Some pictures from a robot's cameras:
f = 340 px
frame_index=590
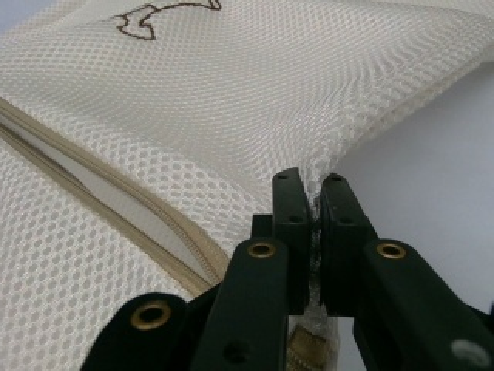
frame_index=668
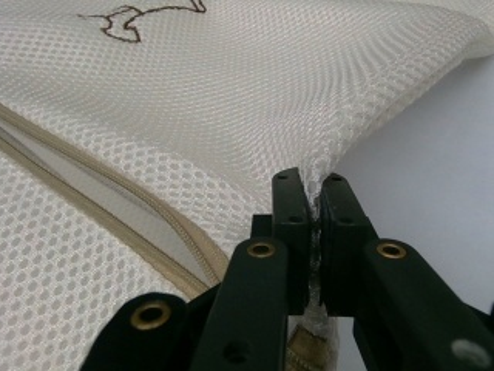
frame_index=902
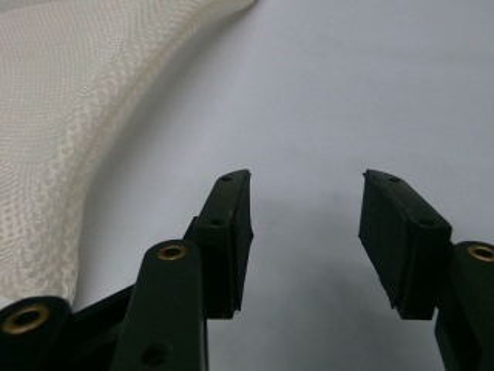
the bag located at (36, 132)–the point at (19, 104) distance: 33mm
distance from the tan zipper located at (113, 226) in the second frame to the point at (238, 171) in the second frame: 61mm
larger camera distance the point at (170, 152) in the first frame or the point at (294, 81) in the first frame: The point at (294, 81) in the first frame
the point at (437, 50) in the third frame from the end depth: 155mm
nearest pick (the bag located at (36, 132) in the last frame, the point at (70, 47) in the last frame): The bag located at (36, 132) in the last frame
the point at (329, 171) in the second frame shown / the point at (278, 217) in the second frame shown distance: 37mm
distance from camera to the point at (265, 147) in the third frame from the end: 177mm
